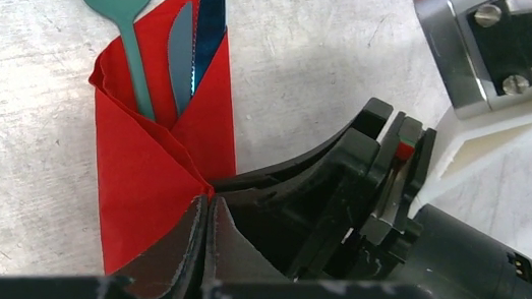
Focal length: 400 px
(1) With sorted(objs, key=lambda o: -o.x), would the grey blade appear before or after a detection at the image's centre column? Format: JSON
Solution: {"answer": "after"}
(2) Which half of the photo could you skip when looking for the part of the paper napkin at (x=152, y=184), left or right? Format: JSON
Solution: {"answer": "right"}
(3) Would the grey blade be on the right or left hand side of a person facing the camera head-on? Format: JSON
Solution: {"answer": "right"}
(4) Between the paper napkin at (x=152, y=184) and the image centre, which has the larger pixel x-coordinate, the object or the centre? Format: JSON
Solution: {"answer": "the centre"}
